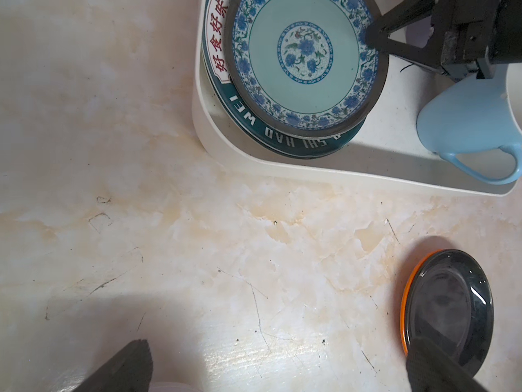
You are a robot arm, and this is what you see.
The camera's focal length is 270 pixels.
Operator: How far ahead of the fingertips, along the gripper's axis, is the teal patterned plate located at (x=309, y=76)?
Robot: 21.3 cm
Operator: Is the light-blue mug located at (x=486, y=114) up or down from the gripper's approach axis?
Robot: up
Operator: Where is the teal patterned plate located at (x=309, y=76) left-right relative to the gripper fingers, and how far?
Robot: right: 3.5 cm
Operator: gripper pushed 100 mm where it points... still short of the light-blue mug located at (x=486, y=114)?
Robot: yes
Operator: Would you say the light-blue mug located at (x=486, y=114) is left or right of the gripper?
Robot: right
